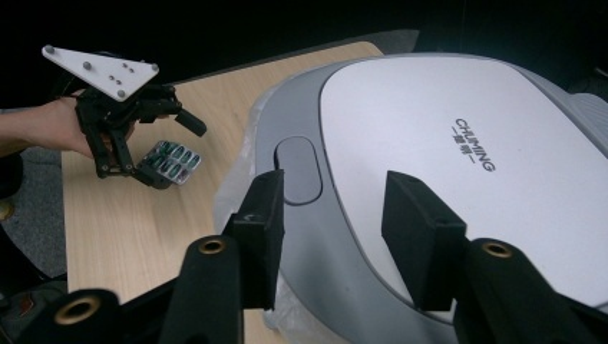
the point at x=572, y=224 depth value: 14.4 centimetres
lens-to-point at x=478, y=22 distance: 142.3 centimetres
depth to the point at x=522, y=135: 17.3 centimetres
the point at x=385, y=320 camera distance: 12.0 centimetres
the point at x=109, y=271 depth value: 36.5 centimetres
distance from camera to the point at x=534, y=52: 137.6 centimetres
camera-to-point at x=207, y=62 distance: 124.2 centimetres
